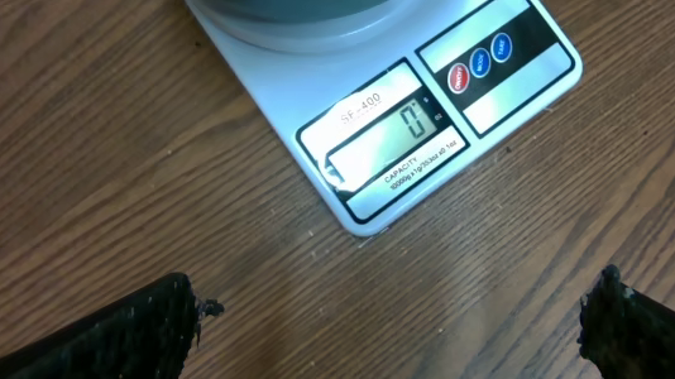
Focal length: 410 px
- to point at the scale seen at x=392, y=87 how must the gripper move in left right and up down
- Shift it 0.3 cm left and 1.1 cm up.
- how far ahead of the gripper tips is the scale along its axis
- About 12.8 cm.
- Tell me the gap between the fingertips and the display seen at x=401, y=130.
- Around 11.7 cm, I'd say.
